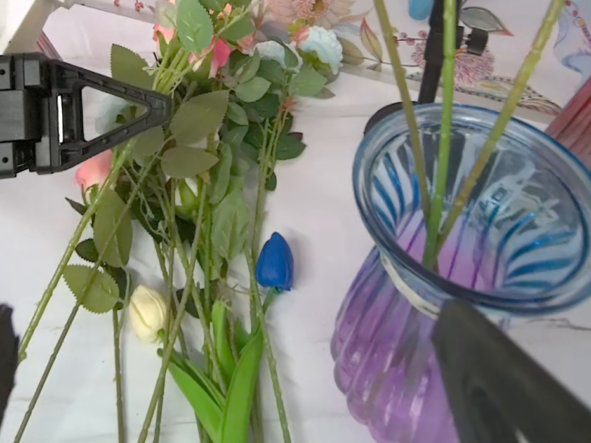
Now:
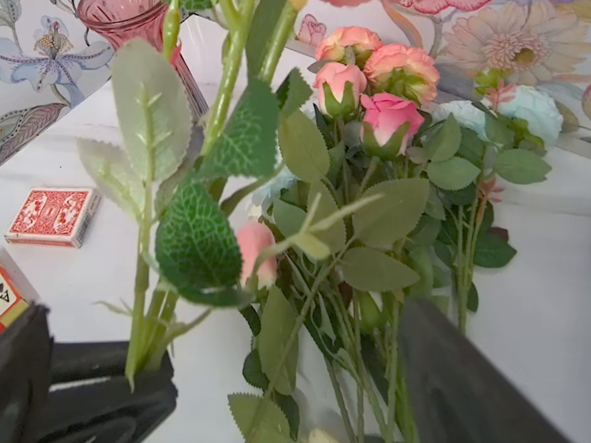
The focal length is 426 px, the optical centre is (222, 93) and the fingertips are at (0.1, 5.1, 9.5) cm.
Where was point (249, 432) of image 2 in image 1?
[81, 295]
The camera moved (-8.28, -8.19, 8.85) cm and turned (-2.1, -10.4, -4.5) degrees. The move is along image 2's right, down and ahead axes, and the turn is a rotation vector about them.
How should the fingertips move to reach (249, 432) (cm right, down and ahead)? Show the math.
Same point in image 1: (81, 295)
Lens distortion: small
Corrected for the turn = (81, 295) rotated by (2.1, 10.4, 4.5) degrees = (151, 260)
Shift in y = 260 - 432 = -172 px
Pixels from centre = 260 - 93 = 167 px
Depth = (focal length * move down - pixels from centre * move ahead) / shift = (426 * (-8.19) - 167 * 8.85) / (-172) = (-3488.94 - 1477.95) / (-172) = -4966.89 / (-172) = 28.9 cm
Right of the camera: about 1.8 cm
Down from the camera: about 21.5 cm
From the fingertips = (right, down, depth) - fingertips = (1.8, 21.5, 28.9) - (0.1, 5.1, 9.5) = (1.7, 16.4, 19.4) cm
Between the fingers? no
